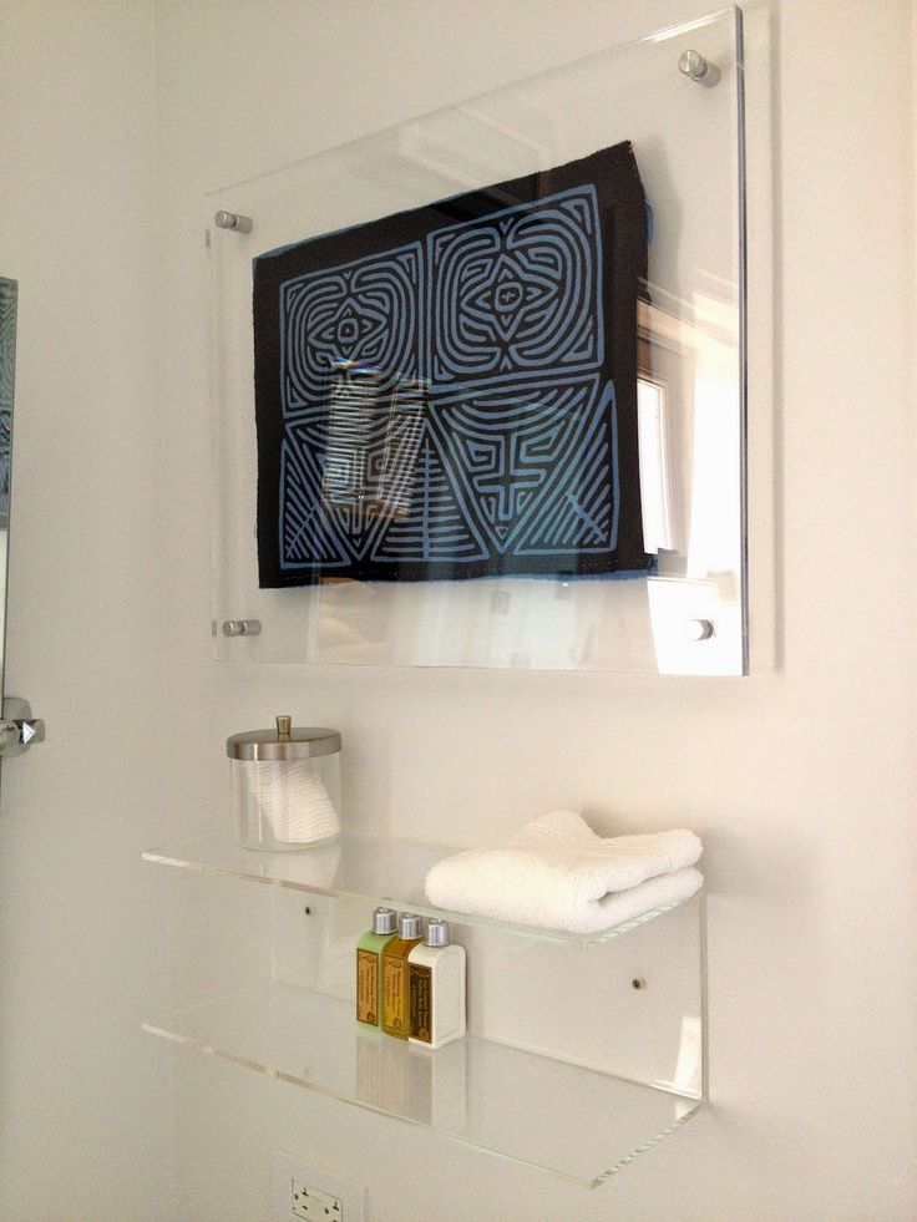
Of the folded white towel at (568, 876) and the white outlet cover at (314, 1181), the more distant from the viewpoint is the white outlet cover.
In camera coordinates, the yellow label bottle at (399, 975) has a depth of 4.5 ft.
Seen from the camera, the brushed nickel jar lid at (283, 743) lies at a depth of 4.7 ft.
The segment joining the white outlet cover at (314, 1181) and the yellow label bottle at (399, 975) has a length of 0.9 ft.
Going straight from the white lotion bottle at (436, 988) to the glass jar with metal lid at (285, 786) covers 0.7 ft.
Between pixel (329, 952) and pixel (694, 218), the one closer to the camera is pixel (694, 218).
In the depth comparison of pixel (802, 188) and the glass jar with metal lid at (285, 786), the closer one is pixel (802, 188).
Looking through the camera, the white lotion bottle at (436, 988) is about 4.5 ft away.
